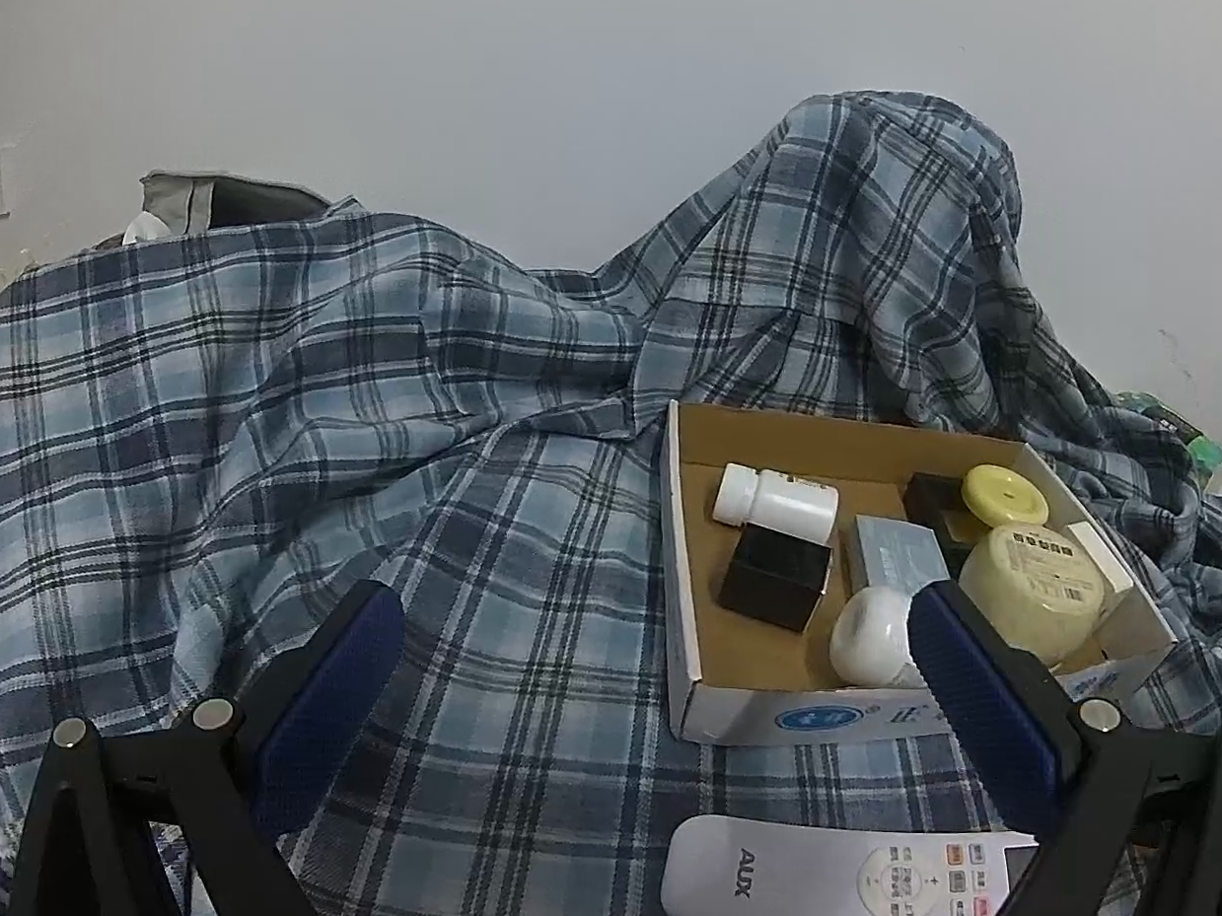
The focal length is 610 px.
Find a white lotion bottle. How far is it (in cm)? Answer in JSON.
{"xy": [869, 644], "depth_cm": 19.4}
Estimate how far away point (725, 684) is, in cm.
21.7
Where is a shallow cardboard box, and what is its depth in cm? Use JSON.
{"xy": [733, 692], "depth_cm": 17.2}
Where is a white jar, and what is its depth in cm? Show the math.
Pixel: (776, 501)
Endpoints: (719, 490), (835, 516)
Size in the image = sqrt((835 - 719)^2 + (516 - 490)^2) = 119 px
Physical size ≈ 5.8 cm
Depth = focal length * physical size / size in the image = 610 * 5.8 / 119 = 29.7 cm
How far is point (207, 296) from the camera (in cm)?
23.7
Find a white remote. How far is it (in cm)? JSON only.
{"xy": [759, 880], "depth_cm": 13.4}
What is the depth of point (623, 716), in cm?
19.9
